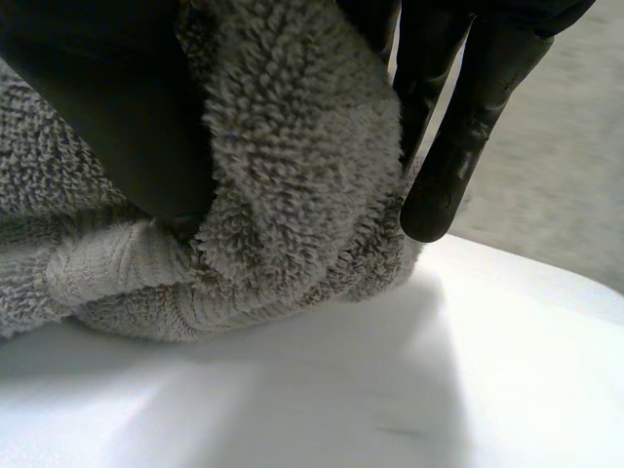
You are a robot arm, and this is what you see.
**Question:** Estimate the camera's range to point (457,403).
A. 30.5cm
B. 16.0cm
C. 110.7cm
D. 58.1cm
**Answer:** B

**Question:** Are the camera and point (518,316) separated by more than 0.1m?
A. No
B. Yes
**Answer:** B

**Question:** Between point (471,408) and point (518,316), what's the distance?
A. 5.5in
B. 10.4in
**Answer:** A

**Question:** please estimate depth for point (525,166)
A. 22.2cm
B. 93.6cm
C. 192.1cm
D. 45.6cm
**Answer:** D

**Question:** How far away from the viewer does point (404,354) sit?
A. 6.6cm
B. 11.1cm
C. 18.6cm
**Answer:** C

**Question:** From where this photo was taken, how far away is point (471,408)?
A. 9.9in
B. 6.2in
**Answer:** B

